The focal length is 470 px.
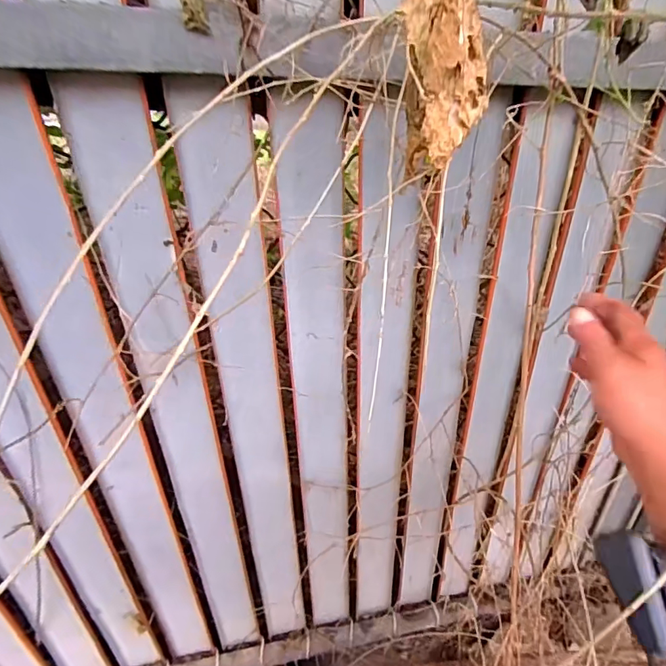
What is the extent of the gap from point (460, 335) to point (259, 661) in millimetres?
884

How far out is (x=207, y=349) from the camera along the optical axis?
0.685 metres

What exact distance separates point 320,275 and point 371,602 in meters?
0.819

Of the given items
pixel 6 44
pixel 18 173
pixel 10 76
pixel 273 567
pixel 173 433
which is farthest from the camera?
pixel 273 567

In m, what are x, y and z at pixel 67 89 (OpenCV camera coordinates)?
(-0.255, -0.237, 0.507)

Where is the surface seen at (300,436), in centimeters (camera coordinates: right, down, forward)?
(-4.7, 16.9, 77.0)

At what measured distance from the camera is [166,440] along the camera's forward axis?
76.0 cm

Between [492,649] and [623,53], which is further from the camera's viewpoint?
[492,649]

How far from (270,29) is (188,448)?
23.94 inches

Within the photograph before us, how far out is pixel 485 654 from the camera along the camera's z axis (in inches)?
41.21

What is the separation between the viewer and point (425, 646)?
1.073 m

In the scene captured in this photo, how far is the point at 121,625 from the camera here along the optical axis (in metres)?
0.970

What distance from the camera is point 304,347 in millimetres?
695

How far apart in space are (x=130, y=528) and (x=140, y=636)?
0.335 m

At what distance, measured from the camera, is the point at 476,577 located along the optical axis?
3.662ft

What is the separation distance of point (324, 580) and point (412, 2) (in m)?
1.068

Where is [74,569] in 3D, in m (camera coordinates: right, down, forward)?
(-0.452, 0.423, 0.886)

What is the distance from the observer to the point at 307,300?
665 millimetres

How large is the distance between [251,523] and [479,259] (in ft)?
2.073

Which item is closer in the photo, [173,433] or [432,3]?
[432,3]

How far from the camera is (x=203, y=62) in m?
0.465

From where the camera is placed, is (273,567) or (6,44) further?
(273,567)

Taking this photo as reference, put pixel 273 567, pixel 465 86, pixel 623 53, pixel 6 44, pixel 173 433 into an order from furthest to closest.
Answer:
pixel 273 567
pixel 173 433
pixel 6 44
pixel 623 53
pixel 465 86
